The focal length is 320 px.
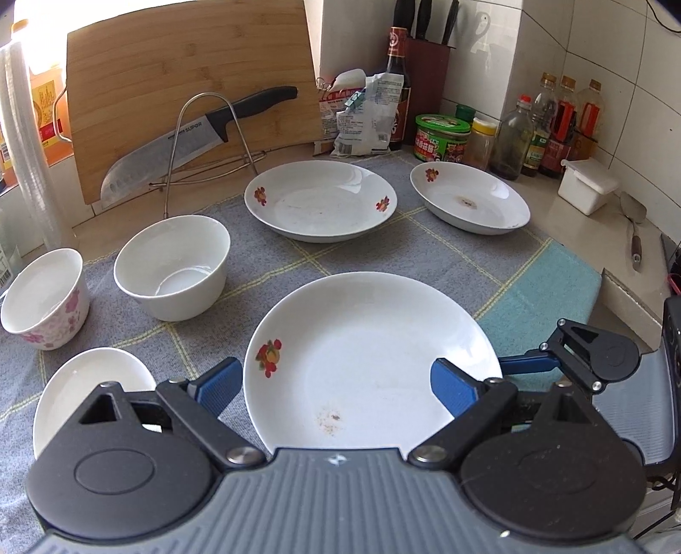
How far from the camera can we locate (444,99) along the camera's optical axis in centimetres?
58.6

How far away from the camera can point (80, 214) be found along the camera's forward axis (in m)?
0.359

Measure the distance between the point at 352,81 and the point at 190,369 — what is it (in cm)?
53.5

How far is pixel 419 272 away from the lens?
325 mm

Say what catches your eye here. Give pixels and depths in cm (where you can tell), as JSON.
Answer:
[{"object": "green-lidded jar", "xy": [442, 139], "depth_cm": 49.6}, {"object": "knife block", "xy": [425, 64], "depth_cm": 49.1}, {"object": "bamboo cutting board", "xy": [184, 60], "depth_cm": 30.3}, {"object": "white box", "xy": [587, 191], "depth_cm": 46.6}, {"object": "plain white bowl", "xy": [170, 268], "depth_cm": 28.6}, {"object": "floral bowl", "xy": [43, 298]}]

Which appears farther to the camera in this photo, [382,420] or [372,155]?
[372,155]

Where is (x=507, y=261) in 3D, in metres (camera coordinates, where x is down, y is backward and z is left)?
(-0.030, -0.355, -0.212)

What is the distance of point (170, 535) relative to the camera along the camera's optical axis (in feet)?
0.112

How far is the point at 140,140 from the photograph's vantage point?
0.313 metres

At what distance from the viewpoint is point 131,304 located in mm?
266

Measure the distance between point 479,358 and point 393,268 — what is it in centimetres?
13.8

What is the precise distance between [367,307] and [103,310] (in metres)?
0.258

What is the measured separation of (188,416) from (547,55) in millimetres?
882

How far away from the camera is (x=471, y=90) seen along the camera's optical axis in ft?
1.720

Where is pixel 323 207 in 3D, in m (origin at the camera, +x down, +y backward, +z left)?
(-0.099, -0.393, 0.017)

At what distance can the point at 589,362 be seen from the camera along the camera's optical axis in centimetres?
17.5

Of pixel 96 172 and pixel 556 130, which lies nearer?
pixel 96 172

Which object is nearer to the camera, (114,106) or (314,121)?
(114,106)
